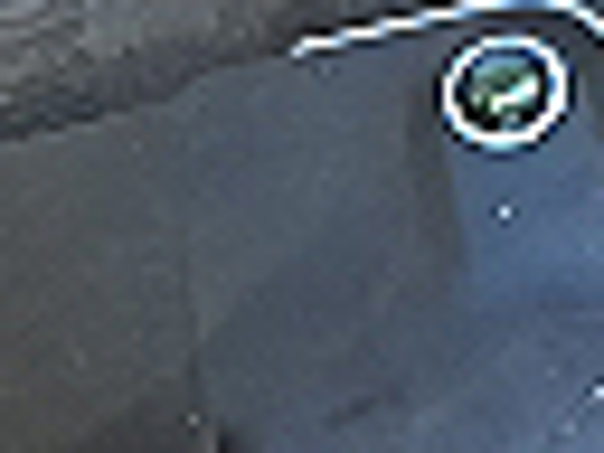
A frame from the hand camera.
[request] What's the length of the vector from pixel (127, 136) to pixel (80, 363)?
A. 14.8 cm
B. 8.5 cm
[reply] A.
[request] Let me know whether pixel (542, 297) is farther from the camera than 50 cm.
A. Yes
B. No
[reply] B.
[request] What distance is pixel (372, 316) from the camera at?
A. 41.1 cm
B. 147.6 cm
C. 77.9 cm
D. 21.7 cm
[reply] A.
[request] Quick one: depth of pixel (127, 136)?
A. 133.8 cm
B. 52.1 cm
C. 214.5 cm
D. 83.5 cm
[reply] B.
